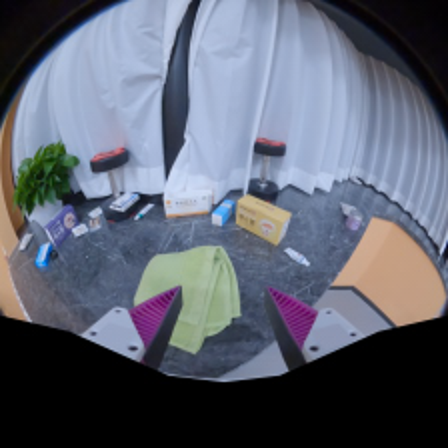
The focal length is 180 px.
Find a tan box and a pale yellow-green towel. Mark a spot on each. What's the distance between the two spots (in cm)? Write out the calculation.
Tan box: pixel (269, 221), depth ≈ 52.1 cm
Pale yellow-green towel: pixel (207, 277), depth ≈ 34.5 cm
Offset in the image plane ≈ 20.7 cm
Depth offset = 52.1 - 34.5 = 17.6 cm
Total distance = √(offset in the image plane² + depth offset²) = √(20.7² + 17.6²) = 27.2 cm
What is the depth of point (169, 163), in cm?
59.7
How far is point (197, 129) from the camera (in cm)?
52.9
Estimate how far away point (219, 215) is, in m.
0.600
